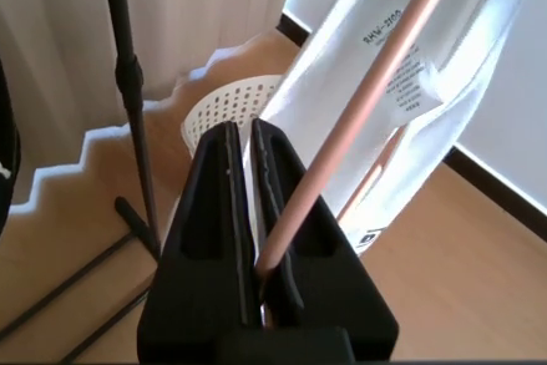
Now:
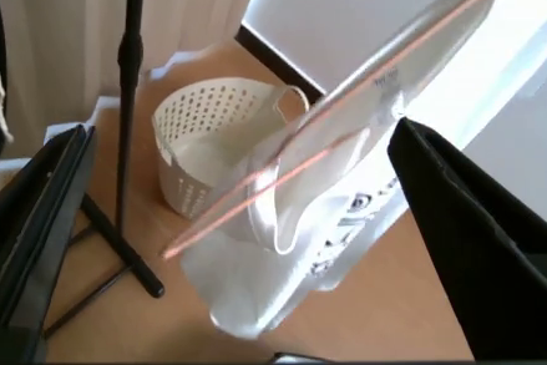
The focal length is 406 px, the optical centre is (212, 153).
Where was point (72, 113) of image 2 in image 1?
[109, 119]
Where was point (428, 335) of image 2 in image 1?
[497, 355]
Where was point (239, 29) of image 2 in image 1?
[281, 18]
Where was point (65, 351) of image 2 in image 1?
[105, 358]
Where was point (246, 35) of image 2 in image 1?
[287, 24]
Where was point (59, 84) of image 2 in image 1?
[93, 92]
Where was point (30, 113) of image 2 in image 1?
[67, 122]
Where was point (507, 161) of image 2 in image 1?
out of view
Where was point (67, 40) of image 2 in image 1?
[97, 49]
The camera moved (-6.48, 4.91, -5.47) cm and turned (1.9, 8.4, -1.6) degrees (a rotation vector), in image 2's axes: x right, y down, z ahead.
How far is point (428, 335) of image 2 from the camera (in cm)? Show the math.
In image 1: (497, 355)
Lens distortion: small
With the camera's turn undone = (497, 355) rotated by (-1.9, -8.4, 1.6) degrees = (414, 361)
Shift in y = 361 - 335 = 26 px
Pixels from centre = 361 - 153 = 208 px
Depth = (focal length * move down - pixels from centre * move ahead) / shift = (406 * 4.91 - 208 * (-5.47)) / 26 = (1993.46 - (-1137.76)) / 26 = 3131.22 / 26 = 120.4 cm
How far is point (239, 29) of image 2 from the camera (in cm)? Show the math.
In image 1: (281, 18)
Lens distortion: small
With the camera's turn undone = (281, 18) rotated by (-1.9, -8.4, 1.6) degrees = (224, 36)
Shift in x = 224 - 239 = -15 px
Pixels from centre = 224 - 212 = 12 px
Depth = (focal length * move right - pixels from centre * move ahead) / shift = (406 * (-6.48) - 12 * (-5.47)) / (-15) = (-2630.88 - (-65.64)) / (-15) = -2565.24 / (-15) = 171.0 cm
